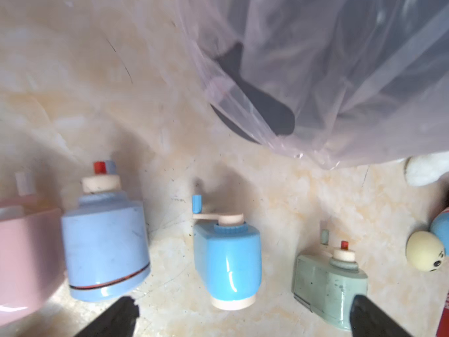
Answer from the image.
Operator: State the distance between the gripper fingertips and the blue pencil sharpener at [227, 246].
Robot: Approx. 107mm
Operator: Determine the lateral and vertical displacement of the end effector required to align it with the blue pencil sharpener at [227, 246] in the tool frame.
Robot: 12mm left, 52mm down
